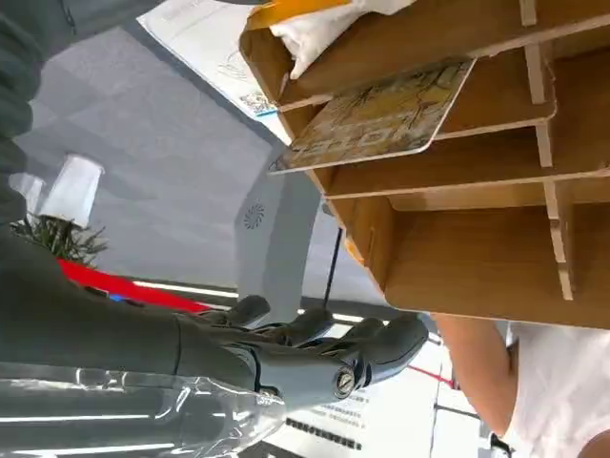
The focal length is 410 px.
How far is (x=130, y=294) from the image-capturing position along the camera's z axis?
4.088 ft

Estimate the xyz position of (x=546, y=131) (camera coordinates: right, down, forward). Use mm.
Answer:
(82, -33, 140)

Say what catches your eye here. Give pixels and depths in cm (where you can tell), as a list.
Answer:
- yellow-brown printed card (377, 118)
- box (487, 239): 23.0 cm

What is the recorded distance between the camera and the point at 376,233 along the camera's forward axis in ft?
0.811

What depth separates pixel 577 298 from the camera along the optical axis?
0.636ft

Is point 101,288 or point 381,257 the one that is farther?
point 101,288

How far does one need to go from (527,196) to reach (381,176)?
86 millimetres

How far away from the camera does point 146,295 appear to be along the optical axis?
1290 mm

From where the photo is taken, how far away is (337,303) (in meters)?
6.126

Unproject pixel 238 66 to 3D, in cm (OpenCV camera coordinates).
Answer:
(-4.0, -9.7, 24.5)

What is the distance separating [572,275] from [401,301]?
8.8cm

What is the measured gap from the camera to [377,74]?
154 mm

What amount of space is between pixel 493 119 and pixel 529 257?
0.332ft

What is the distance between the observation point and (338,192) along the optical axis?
8.09 inches

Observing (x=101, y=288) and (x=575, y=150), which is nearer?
(x=575, y=150)

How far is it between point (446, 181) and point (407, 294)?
0.092 metres

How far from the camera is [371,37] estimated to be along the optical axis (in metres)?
0.164
